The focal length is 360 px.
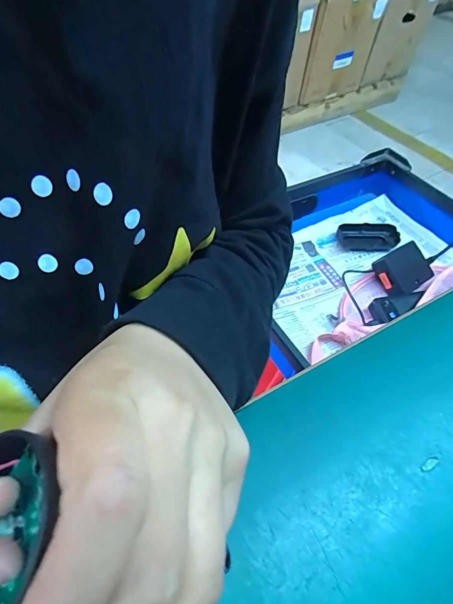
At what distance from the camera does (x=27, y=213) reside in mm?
156

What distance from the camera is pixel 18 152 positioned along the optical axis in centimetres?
14.1

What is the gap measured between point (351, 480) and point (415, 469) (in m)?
0.037

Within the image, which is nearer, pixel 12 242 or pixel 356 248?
pixel 12 242

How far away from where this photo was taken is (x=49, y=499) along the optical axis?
0.254ft

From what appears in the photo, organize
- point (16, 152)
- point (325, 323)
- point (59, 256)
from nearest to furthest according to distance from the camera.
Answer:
point (16, 152) < point (59, 256) < point (325, 323)

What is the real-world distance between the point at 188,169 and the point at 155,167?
0.019 meters

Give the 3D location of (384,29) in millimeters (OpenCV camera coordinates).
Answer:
(694, -1205, 1817)

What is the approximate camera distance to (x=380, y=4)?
1619mm

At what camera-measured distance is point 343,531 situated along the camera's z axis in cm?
18.7

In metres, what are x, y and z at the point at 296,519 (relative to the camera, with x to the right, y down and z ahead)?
(0.037, 0.116, 0.187)

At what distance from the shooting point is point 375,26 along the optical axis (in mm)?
1820

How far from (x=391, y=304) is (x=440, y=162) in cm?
155.2

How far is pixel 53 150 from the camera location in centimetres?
14.4

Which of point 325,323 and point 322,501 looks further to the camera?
point 325,323

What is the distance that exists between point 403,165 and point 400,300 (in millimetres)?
301

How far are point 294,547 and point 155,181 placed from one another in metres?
0.189

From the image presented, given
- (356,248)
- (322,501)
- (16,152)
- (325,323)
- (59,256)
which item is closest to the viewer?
(16,152)

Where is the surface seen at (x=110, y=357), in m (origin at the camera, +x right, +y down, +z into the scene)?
(-0.042, 0.021, 0.127)

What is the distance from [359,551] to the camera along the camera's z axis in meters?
0.180

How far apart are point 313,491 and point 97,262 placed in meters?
0.168

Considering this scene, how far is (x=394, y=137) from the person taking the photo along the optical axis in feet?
6.127

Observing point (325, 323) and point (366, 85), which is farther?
point (366, 85)
